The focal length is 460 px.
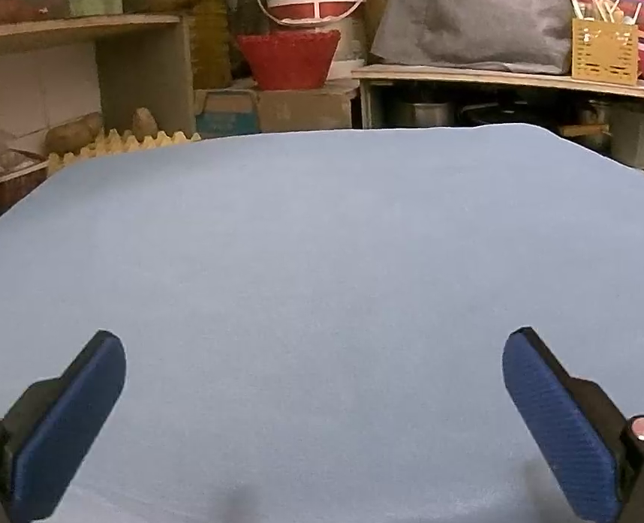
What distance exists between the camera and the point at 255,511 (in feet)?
0.489

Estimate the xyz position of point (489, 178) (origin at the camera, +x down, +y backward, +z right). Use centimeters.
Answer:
(-8.1, -44.7, 17.2)

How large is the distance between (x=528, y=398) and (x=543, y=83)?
870mm

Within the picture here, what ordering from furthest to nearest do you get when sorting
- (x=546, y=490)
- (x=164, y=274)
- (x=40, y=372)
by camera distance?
(x=164, y=274)
(x=40, y=372)
(x=546, y=490)

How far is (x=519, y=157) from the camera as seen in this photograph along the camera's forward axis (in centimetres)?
50.7

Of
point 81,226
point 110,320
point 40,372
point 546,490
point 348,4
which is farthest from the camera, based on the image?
point 348,4

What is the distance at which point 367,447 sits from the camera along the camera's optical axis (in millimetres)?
175

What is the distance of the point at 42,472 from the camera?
6.8cm

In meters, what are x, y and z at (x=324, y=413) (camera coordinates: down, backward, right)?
(0.066, -0.194, 0.001)

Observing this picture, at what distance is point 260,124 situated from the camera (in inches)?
35.96

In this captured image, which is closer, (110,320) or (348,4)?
(110,320)

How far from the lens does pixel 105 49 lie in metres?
0.918

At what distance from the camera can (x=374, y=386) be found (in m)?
0.207

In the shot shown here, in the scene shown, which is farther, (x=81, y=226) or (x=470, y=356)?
(x=81, y=226)

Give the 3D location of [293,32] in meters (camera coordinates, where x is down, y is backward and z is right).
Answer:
(-0.570, -1.056, -0.069)

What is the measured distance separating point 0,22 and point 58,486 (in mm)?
712

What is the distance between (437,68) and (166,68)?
622 millimetres

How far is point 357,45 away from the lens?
1.110 meters

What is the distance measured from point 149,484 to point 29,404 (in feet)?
0.328

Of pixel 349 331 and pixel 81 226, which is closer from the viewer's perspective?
pixel 349 331

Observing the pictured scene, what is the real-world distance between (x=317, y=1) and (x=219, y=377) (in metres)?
1.058

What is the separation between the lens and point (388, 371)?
0.214 m

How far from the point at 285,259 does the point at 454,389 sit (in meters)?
0.161
